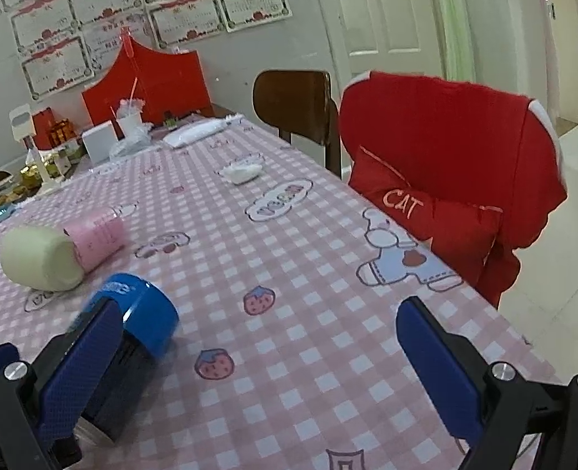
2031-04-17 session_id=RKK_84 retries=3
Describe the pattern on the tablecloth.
It has a light checked pattern with scattered strawberry-like prints.
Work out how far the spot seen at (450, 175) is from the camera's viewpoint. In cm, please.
47.0 cm
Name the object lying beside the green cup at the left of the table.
The object beside the green cup is a pink cup lying on its side.
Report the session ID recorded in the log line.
The session ID is RKK_84.
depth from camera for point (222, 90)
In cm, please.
125.1 cm
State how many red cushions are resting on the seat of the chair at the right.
One cushion.
